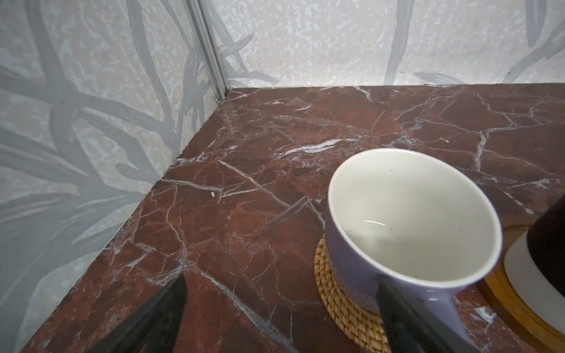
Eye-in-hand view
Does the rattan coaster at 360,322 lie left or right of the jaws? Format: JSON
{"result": "right"}
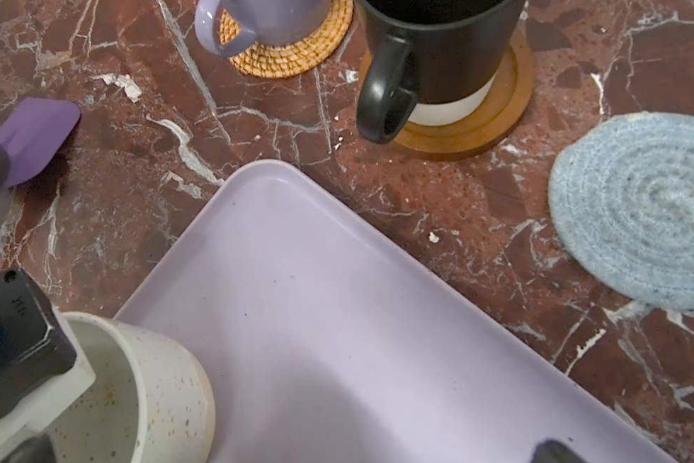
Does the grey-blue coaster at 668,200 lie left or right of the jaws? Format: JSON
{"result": "right"}
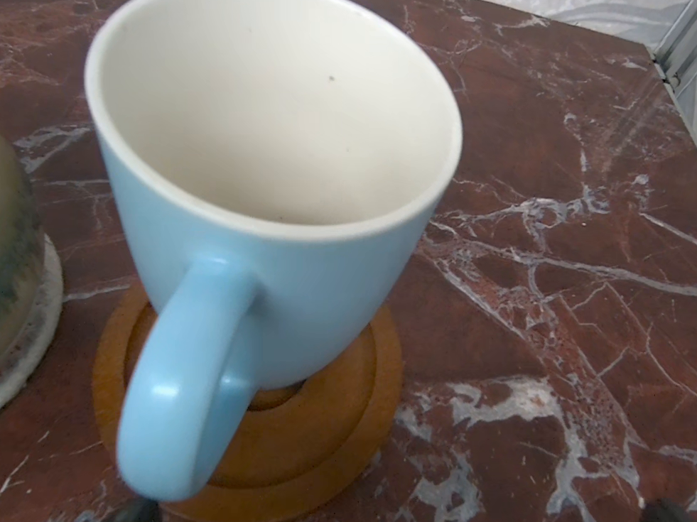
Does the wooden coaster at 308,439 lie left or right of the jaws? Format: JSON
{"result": "left"}
